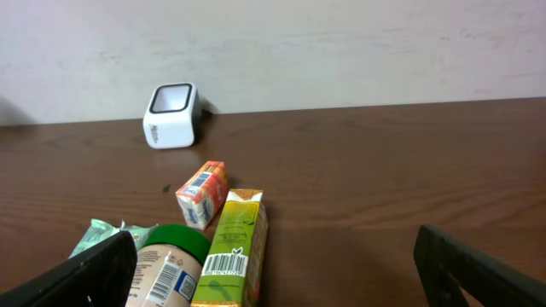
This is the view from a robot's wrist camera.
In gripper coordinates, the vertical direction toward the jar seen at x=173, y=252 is down.
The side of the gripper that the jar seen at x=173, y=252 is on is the left.
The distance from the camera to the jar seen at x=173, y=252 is 8.8 inches.
